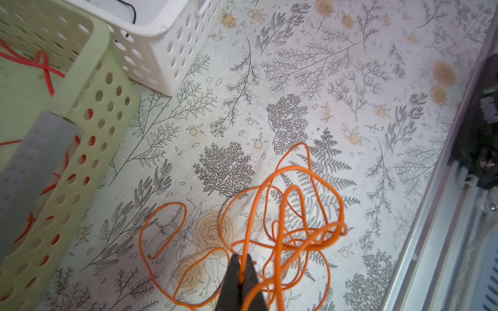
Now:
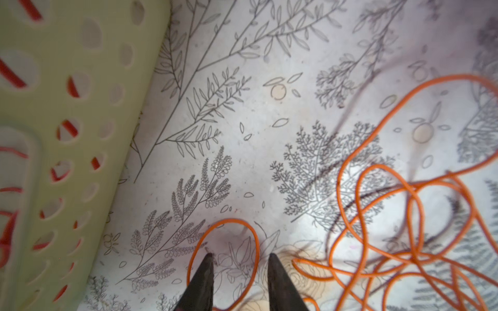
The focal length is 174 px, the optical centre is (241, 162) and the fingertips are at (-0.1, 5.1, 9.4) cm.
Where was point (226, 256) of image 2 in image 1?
[170, 225]
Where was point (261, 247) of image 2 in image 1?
[192, 215]
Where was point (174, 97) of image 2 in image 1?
[139, 137]
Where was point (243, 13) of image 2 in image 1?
[174, 102]
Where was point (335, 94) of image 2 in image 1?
[219, 131]
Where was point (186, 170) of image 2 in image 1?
[144, 174]
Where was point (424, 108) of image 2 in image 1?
[256, 134]
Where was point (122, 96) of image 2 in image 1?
[114, 133]
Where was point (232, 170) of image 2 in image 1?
[172, 171]
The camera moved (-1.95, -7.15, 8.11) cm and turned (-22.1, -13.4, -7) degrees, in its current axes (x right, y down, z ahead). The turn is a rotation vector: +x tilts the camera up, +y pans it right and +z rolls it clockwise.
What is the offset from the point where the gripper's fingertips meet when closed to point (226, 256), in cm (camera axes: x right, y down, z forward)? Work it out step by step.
In image 1: (170, 225)
Lens distortion: small
Without the rotation = (170, 225) rotated by (22.1, 13.4, 7) degrees = (214, 148)
Parallax in y = 148 - 256 = -108 px
Pixels from centre = 148 - 162 = -14 px
Depth = (focal length * move down - pixels from centre * move ahead) / parallax = (174 * (-7.15) - (-14) * 8.11) / (-108) = (-1244.1 - (-113.54)) / (-108) = -1130.56 / (-108) = 10.5 cm
Right of the camera ~ -0.9 cm
Down from the camera ~ 5.2 cm
From the fingertips = (right, down, depth) - fingertips = (-0.9, 5.2, 10.5) - (-0.1, 5.1, 9.4) = (-0.8, 0.1, 1.1) cm
Between the fingers? maybe
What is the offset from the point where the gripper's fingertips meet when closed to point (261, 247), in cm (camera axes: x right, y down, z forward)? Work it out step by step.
In image 1: (192, 215)
Lens distortion: small
Without the rotation = (192, 215) rotated by (22.1, 13.4, 7) degrees = (234, 142)
Parallax in y = 142 - 247 = -105 px
Pixels from centre = 142 - 162 = -20 px
Depth = (focal length * move down - pixels from centre * move ahead) / parallax = (174 * (-7.15) - (-20) * 8.11) / (-105) = (-1244.1 - (-162.2)) / (-105) = -1081.9 / (-105) = 10.3 cm
Right of the camera ~ 1.2 cm
Down from the camera ~ 4.7 cm
From the fingertips = (right, down, depth) - fingertips = (1.2, 4.7, 10.3) - (-0.1, 5.1, 9.4) = (1.3, -0.4, 0.9) cm
Between the fingers? maybe
